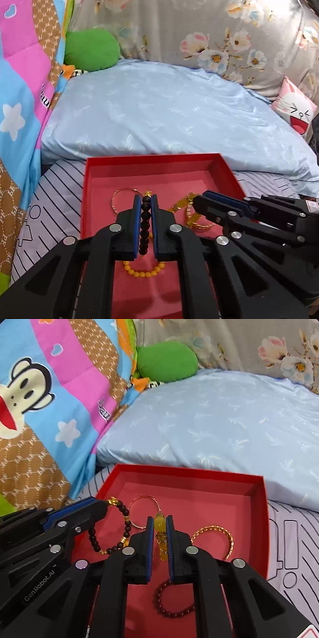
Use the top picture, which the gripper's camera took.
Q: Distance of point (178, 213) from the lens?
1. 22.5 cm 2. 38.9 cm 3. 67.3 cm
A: 1
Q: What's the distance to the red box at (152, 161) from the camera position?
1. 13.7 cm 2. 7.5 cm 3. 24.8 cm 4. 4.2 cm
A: 3
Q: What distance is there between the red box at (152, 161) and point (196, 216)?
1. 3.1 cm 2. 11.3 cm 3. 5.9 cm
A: 2
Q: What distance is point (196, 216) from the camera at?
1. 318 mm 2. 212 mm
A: 2
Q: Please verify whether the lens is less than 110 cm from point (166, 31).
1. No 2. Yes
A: 2
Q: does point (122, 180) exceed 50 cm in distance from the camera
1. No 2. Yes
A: 1
